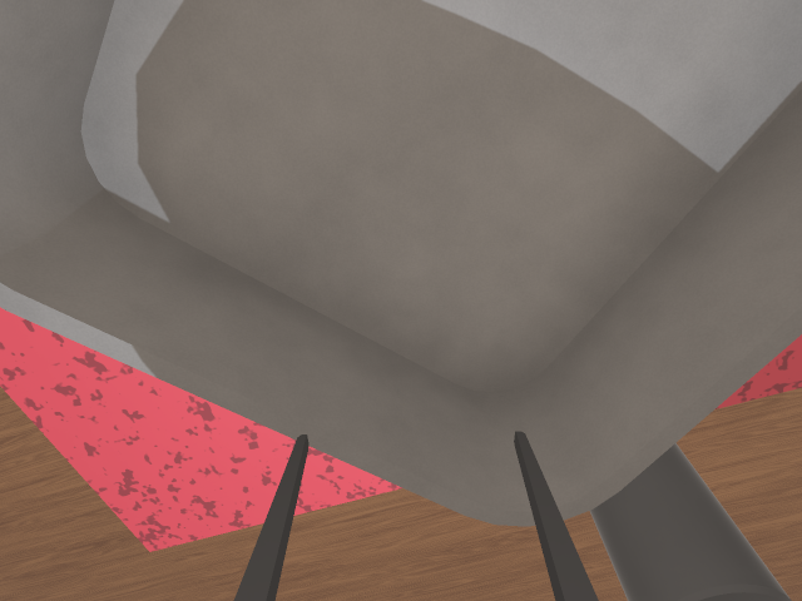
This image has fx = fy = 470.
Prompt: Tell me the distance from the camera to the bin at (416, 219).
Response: Roughly 19.0 centimetres

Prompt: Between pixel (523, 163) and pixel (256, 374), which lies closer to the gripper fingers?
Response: Pixel (256, 374)

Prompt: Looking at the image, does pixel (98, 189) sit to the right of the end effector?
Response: No

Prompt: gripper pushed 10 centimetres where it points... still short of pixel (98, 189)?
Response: No

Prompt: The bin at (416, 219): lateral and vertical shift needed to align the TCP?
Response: 0.3 centimetres right, 4.2 centimetres up

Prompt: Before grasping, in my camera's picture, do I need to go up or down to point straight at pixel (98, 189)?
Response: Up

